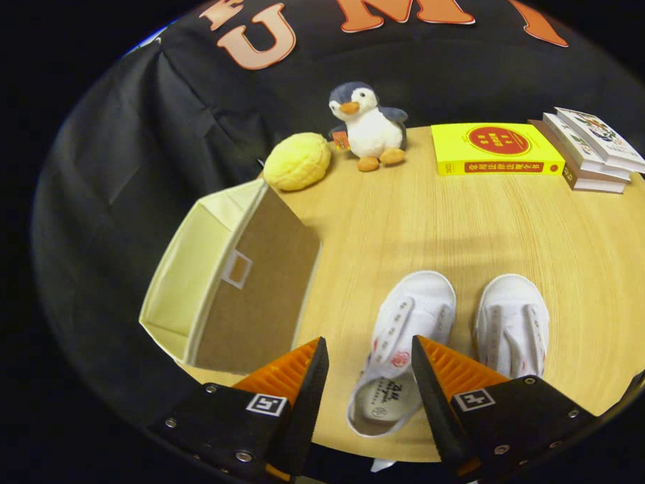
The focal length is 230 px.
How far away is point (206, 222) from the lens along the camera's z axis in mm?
396

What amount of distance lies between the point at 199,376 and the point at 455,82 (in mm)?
1000

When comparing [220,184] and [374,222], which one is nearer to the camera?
[374,222]

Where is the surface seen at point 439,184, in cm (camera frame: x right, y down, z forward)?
(20.6, -12.3, 36.8)

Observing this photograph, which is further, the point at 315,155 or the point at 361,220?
the point at 315,155

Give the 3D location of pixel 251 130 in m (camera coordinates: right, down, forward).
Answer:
(-0.328, -0.546, 0.867)

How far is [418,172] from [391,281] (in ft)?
0.849

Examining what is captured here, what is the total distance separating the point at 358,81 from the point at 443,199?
0.509m

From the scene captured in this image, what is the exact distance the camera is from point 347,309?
313 millimetres

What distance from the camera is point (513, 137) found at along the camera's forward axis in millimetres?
303

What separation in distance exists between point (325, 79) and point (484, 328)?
80.0cm

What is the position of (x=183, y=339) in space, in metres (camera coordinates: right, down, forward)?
(-0.259, 0.191, 0.324)

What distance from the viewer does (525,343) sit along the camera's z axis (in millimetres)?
128

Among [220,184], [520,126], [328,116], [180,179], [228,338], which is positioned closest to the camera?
[228,338]

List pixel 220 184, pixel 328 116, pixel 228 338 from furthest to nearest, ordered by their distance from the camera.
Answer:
pixel 220 184 > pixel 328 116 > pixel 228 338

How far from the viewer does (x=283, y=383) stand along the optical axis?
8.7 cm

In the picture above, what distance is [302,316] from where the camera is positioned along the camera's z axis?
34.2 cm

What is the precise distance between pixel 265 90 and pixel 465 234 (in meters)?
0.847

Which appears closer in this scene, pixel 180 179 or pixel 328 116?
pixel 328 116

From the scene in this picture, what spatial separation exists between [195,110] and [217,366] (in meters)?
1.009

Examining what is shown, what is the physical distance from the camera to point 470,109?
1.471ft

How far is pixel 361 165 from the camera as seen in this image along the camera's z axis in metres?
0.472

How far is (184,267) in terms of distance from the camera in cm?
35.5
